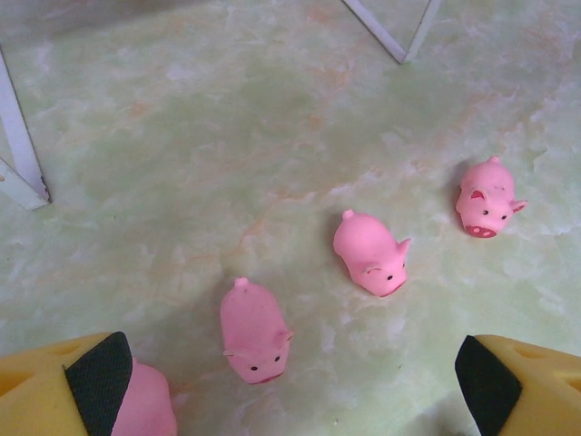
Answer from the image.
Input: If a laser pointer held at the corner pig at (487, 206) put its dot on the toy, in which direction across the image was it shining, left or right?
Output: left
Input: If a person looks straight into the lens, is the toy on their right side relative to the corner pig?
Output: yes
